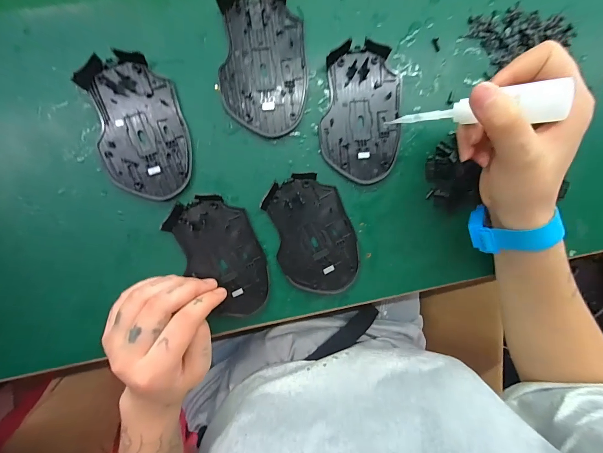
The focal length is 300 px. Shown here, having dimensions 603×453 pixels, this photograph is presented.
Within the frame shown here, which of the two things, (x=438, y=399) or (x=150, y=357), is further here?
(x=438, y=399)

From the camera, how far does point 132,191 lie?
0.27 metres

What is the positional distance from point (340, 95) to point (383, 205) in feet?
0.35

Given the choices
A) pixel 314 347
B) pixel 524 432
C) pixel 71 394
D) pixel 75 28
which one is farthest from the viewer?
pixel 71 394

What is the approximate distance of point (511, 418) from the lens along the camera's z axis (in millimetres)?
242

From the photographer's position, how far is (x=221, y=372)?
386 millimetres

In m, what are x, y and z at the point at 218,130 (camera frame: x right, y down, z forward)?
(-0.072, -0.083, 0.264)

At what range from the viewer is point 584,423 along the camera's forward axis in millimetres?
225

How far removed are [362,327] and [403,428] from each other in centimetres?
16.4

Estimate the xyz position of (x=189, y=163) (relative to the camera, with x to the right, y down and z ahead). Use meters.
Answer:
(-0.097, -0.055, 0.267)

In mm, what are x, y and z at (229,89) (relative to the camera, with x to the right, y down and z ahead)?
(-61, -117, 261)

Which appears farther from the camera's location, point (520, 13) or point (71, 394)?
point (71, 394)

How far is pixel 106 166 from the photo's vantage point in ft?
0.86

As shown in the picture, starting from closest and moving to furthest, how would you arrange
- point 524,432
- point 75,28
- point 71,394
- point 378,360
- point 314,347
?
point 524,432, point 75,28, point 378,360, point 314,347, point 71,394

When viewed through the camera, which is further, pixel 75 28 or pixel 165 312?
pixel 75 28

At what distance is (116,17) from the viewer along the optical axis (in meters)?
0.26

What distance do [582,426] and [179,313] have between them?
1.059 feet

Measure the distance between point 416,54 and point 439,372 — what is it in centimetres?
30.0

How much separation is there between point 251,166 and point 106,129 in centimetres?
12.3

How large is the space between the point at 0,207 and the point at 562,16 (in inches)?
21.17

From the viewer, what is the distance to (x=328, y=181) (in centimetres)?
27.7

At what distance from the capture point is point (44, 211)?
0.27 metres

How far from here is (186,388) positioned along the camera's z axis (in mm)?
246
